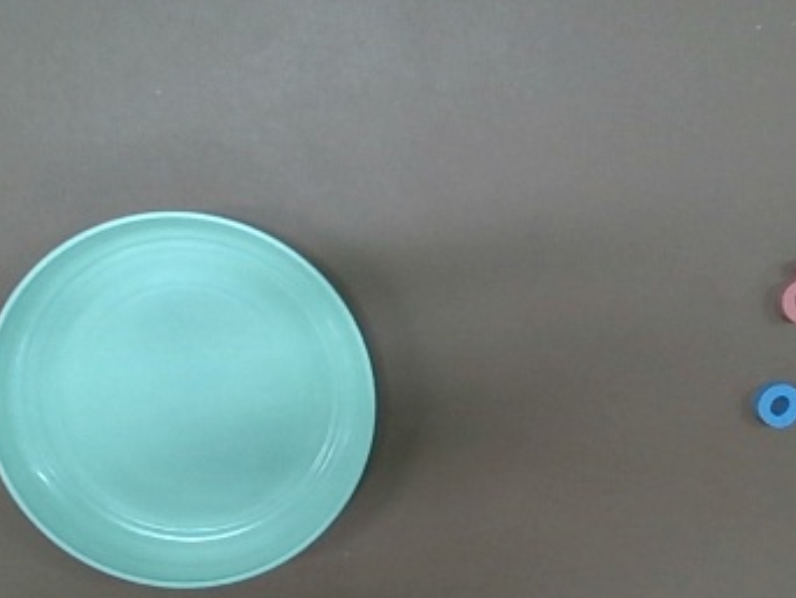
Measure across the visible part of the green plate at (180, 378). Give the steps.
Actual size ~ 19.6 cm
Opposite edges: (178, 212), (178, 585)
Apparent size = 585 - 212 = 373 px
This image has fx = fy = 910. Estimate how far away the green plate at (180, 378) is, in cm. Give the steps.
Distance = focal length * actual size / apparent size = 910 * 19.6 / 373 = 47.8 cm
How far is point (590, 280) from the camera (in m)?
0.478
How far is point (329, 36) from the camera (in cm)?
44.6
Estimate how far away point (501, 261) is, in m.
0.474
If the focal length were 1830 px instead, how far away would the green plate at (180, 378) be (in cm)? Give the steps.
Distance = focal length * actual size / apparent size = 1830 * 19.6 / 373 = 96.2 cm
